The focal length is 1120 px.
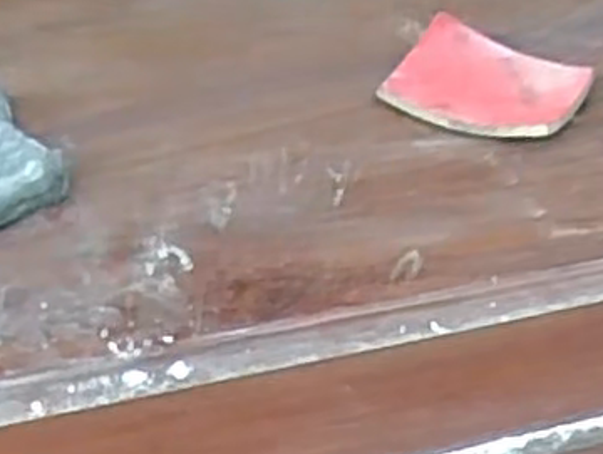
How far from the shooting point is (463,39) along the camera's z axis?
2.040 feet

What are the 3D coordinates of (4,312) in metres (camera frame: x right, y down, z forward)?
(-0.129, 0.038, 0.500)

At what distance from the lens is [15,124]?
1.884ft

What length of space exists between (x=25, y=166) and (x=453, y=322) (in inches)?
8.37

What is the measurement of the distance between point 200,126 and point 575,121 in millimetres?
196

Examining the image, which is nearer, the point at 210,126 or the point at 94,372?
the point at 94,372

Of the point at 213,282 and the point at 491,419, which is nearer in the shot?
the point at 491,419

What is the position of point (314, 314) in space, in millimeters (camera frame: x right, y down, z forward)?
(6, 39, 499)

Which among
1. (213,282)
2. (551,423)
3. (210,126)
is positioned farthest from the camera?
(210,126)

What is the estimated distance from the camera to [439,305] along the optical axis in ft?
1.653

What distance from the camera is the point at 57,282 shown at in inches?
20.13

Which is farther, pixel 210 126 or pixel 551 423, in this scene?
pixel 210 126

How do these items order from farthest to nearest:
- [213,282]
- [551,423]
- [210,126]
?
[210,126]
[213,282]
[551,423]

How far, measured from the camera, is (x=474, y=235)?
1.740 ft

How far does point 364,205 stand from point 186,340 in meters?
0.116

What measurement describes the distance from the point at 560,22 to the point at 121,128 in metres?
0.261

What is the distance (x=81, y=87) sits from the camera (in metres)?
0.604

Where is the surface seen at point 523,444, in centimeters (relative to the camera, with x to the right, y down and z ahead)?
(9.2, 9.0, 45.1)

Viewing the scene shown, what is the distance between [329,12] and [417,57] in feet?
0.214

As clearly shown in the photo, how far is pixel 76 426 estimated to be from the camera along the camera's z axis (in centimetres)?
45.5

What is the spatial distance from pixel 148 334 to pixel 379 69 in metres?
0.210

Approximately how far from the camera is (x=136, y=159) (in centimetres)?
56.8

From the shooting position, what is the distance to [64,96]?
1.963 ft
